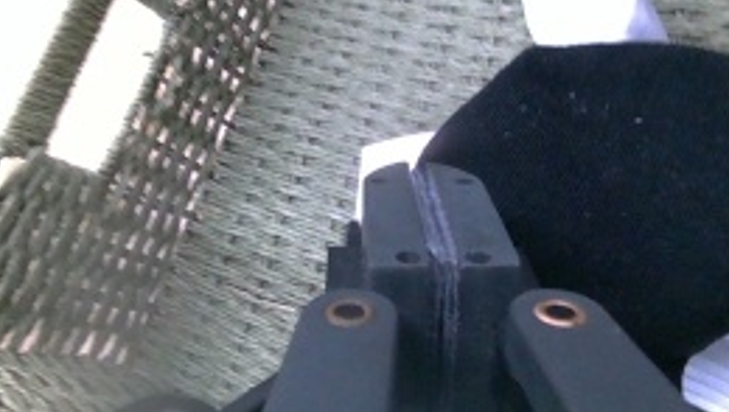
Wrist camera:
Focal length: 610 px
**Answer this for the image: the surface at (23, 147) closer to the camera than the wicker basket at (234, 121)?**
yes

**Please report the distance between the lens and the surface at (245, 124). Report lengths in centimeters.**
approximately 33.0 centimeters

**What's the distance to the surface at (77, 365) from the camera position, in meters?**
approximately 0.275 meters

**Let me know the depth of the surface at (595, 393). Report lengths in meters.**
approximately 0.059 meters

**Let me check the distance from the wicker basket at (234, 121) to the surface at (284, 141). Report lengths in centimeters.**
approximately 3.9 centimeters

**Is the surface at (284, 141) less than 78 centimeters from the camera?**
yes

